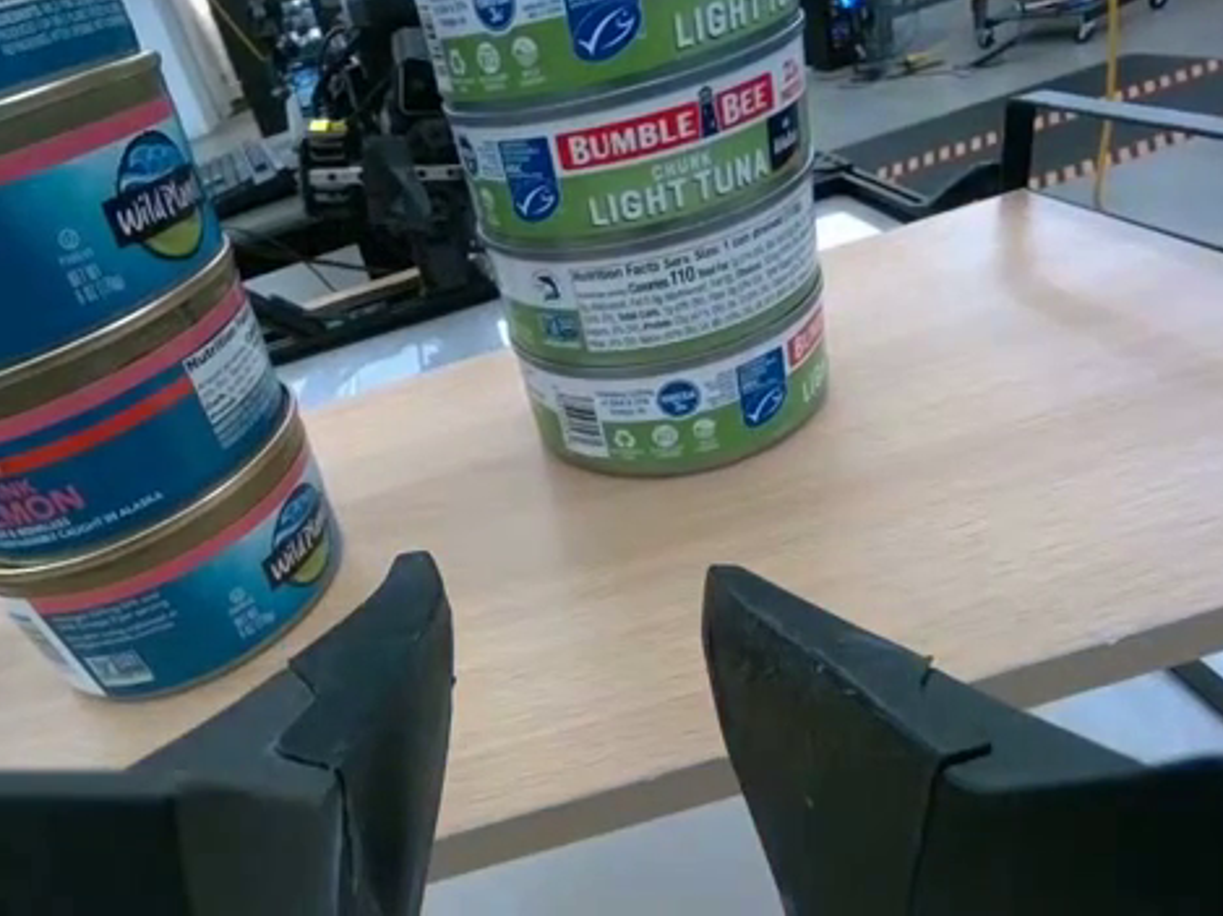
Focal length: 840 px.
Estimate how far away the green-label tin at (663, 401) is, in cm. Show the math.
Real span: about 7.6 cm
Endpoints: (540, 432), (824, 363)
Span in pixels = sqrt((824 - 540)^2 + (432 - 363)^2) = 292 px
Depth = focal length * real span / span in pixels = 840 * 7.6 / 292 = 21.9 cm
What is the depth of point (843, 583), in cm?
16.7
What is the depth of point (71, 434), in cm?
16.1
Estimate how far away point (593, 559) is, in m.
0.196
